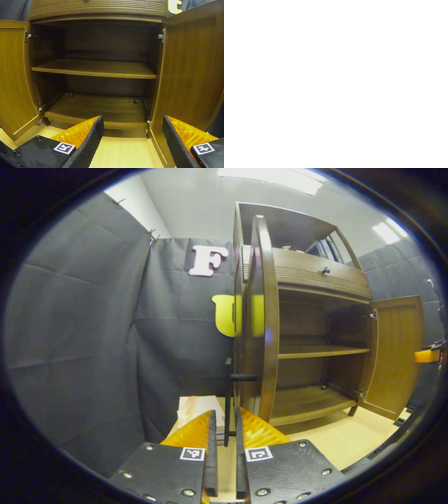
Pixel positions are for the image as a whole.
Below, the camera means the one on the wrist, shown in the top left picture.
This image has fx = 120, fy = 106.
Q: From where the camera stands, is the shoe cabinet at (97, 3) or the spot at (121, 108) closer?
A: the shoe cabinet at (97, 3)
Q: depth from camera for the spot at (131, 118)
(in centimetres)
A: 60.9 centimetres
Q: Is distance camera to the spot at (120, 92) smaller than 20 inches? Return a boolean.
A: false
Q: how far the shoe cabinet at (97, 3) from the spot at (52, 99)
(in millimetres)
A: 660 millimetres
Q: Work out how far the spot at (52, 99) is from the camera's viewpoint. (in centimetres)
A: 71.4 centimetres
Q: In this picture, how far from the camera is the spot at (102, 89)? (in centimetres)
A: 87.7 centimetres
